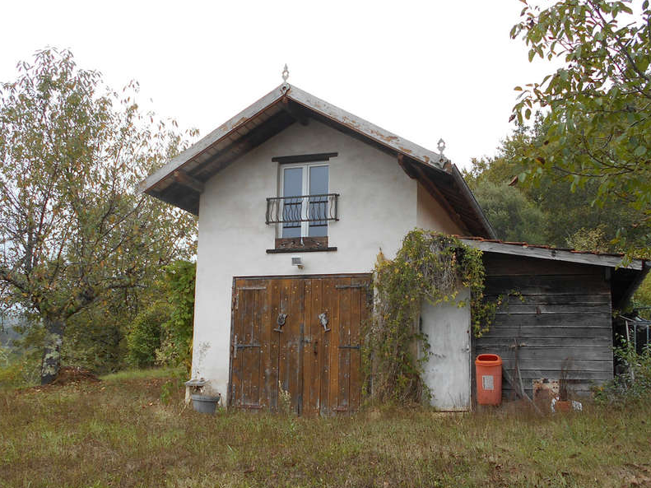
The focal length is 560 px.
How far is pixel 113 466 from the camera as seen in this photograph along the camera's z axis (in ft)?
19.2

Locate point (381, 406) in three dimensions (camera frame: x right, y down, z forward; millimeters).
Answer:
(865, 2514, 8471)

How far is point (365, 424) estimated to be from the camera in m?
7.46

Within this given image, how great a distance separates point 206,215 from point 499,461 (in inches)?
293

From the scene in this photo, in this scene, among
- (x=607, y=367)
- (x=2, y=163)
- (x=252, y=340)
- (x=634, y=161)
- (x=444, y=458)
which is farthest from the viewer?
(x=2, y=163)

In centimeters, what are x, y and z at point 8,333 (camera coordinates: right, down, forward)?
(-1000, 287, 1827)

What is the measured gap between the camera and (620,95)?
11.9 ft

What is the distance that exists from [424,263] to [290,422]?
322cm

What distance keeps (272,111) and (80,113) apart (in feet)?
21.5

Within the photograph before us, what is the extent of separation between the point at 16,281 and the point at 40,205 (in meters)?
1.88

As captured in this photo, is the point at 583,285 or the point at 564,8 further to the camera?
the point at 583,285

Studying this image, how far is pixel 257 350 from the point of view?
32.9ft

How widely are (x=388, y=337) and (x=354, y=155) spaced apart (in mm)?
3324

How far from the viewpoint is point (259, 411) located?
372 inches

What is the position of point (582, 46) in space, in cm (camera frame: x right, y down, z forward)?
(168, -129, 362)

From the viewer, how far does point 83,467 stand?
5.79 m

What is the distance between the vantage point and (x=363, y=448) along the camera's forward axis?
5990 millimetres

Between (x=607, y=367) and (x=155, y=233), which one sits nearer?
(x=607, y=367)

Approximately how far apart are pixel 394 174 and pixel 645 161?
612 centimetres

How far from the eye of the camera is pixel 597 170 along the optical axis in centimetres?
387

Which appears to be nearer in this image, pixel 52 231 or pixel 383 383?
pixel 383 383

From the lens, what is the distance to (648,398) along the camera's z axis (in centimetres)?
750

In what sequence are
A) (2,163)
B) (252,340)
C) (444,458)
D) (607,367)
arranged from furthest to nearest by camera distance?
(2,163), (252,340), (607,367), (444,458)
